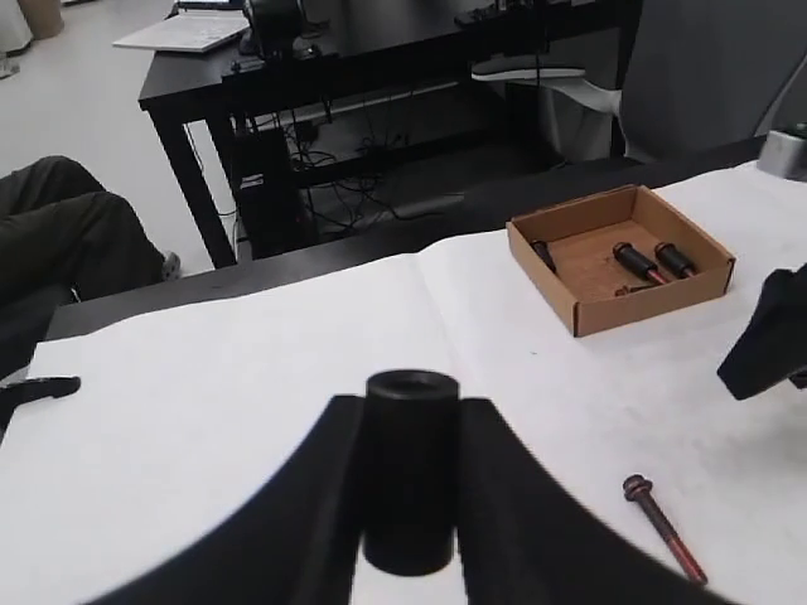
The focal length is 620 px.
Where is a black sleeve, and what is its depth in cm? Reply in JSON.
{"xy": [411, 468], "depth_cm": 10.8}
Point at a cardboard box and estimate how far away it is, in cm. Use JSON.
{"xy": [585, 262], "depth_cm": 64.1}
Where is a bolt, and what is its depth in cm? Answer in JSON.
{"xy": [662, 526], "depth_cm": 40.4}
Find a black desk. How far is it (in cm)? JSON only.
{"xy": [315, 76], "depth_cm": 135.6}
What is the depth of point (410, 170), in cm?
239.5
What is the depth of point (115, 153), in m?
3.005
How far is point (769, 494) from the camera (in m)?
0.416
